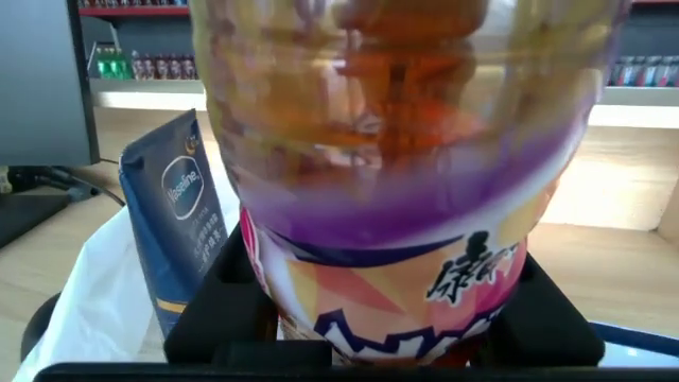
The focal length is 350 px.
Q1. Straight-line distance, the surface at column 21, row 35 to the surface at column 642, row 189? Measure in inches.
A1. approx. 28.8 in

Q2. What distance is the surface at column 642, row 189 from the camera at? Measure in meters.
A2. approx. 0.430 m

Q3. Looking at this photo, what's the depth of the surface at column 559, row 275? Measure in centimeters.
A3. approx. 37.2 cm

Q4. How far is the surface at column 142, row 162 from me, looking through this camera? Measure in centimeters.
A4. approx. 15.1 cm

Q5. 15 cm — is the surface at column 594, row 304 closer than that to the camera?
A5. no

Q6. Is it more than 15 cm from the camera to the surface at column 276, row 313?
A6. no

